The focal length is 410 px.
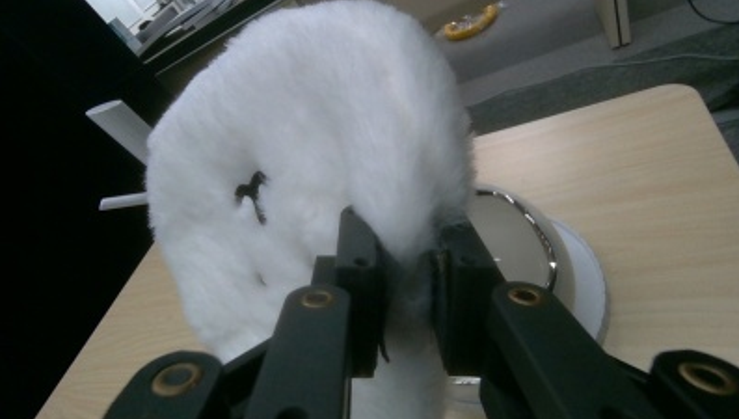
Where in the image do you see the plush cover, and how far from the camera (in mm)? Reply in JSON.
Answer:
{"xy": [322, 142], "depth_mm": 108}

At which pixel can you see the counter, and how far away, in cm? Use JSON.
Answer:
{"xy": [656, 187], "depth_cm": 31.1}

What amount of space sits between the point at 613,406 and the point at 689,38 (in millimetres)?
1670

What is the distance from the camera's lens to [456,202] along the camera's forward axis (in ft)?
0.312

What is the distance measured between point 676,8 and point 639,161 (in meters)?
1.502

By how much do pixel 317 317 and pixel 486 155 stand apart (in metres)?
0.400

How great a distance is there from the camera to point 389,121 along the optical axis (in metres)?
0.089

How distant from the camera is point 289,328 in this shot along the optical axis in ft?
0.208

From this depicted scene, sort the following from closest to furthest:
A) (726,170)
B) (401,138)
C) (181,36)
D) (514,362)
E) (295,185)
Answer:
(514,362)
(401,138)
(295,185)
(726,170)
(181,36)

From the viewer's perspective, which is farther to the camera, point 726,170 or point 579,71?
point 579,71

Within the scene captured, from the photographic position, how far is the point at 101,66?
1.266 meters

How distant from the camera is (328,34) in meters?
0.094

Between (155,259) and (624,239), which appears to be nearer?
(624,239)

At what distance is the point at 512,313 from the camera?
6.7 cm

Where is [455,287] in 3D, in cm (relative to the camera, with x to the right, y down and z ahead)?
(1.7, 1.5, 7.9)

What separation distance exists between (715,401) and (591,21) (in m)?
1.921

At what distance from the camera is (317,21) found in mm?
97

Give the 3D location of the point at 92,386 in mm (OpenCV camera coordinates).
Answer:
(-365, 233, 523)

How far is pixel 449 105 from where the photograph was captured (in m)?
0.092
